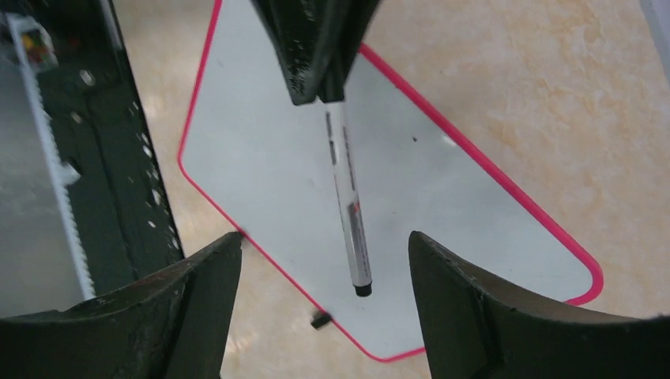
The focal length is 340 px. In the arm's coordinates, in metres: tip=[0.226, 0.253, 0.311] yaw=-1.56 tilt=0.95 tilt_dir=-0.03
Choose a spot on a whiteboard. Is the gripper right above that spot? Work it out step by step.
Whiteboard: at (261, 174)
Going straight down, the gripper lands at: (318, 228)
Error right in the picture ≈ -0.058 m
Error up in the picture ≈ 0.054 m
Picture right, in the arm's axes = (cos(yaw), sin(yaw)) = (cos(-1.56), sin(-1.56)) = (0.011, -1.000)
Picture up, in the arm's axes = (-sin(yaw), cos(yaw)) = (1.000, 0.011)
Move = error right × picture right + error up × picture up = -0.058 × (0.011, -1.000) + 0.054 × (1.000, 0.011) = (0.053, 0.059) m
New position = tip + move = (0.226, 0.253) + (0.053, 0.059) = (0.279, 0.312) m
Distance to move = √(0.053² + 0.059²) = 0.079 m
Lined up (within 0.02 m)? 0.079 ≥ 0.02, so no
